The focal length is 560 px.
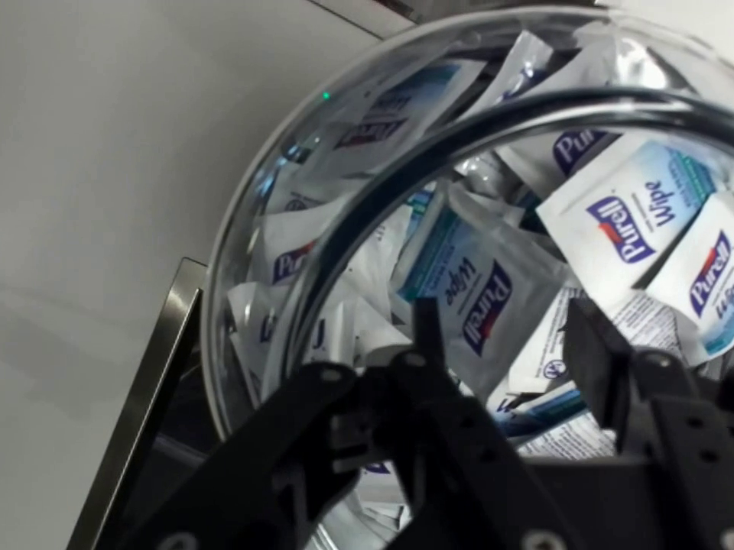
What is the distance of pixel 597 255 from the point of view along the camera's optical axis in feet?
0.582

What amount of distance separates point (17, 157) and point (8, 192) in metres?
0.024

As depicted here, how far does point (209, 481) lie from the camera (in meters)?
0.090

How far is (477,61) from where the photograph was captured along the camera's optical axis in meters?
0.185

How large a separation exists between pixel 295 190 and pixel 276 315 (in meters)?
0.045

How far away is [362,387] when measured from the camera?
12.3cm

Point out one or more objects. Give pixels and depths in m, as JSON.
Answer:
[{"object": "white sachet", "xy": [496, 290], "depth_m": 0.172}]

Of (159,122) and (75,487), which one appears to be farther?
(75,487)

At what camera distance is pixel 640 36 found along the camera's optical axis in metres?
0.171

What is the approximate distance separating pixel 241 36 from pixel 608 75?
0.248m

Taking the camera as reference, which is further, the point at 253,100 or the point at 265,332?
the point at 253,100

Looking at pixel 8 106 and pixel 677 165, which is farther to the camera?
pixel 8 106

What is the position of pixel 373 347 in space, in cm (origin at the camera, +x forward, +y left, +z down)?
(19.5, -0.2, 2.5)

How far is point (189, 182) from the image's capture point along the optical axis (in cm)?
37.1

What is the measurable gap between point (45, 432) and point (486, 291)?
14.60 inches

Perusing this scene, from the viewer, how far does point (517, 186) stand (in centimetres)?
19.0

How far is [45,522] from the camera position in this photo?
0.429 metres

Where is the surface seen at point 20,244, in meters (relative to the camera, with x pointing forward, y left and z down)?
(0.380, 0.225, -0.020)
